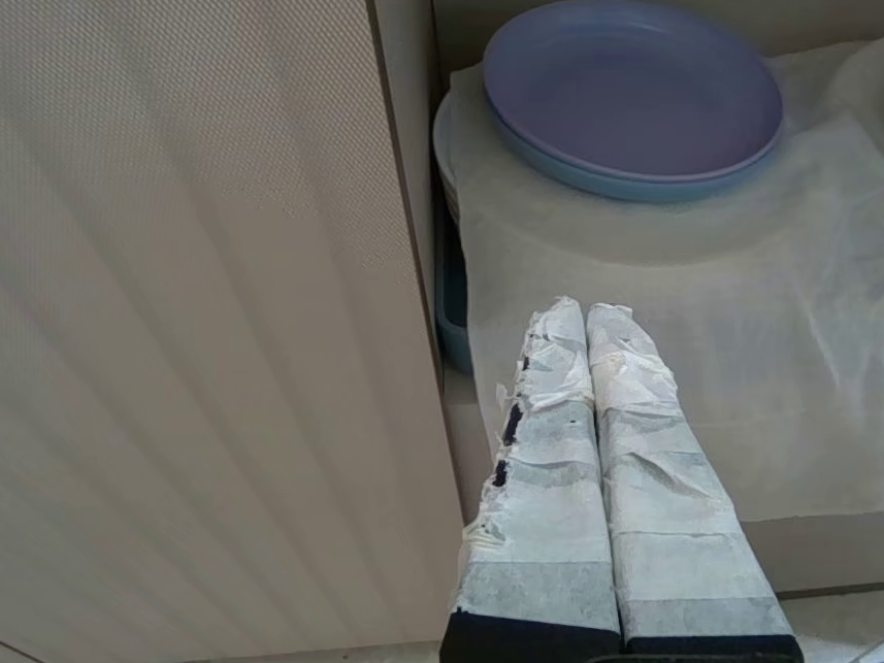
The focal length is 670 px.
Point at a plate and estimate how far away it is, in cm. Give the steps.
Position in the image: (630, 89)
Edge pixels: (484, 70), (782, 110)
Span in pixels = sqrt((782 - 484)**2 + (110 - 70)**2) = 301 px
Physical span ~ 19.3 cm
Distance from the camera = focal length * physical span / span in pixels = 670 * 19.3 / 301 = 43.0 cm
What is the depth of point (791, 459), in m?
0.421
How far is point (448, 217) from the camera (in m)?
0.381
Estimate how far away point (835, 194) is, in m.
0.405
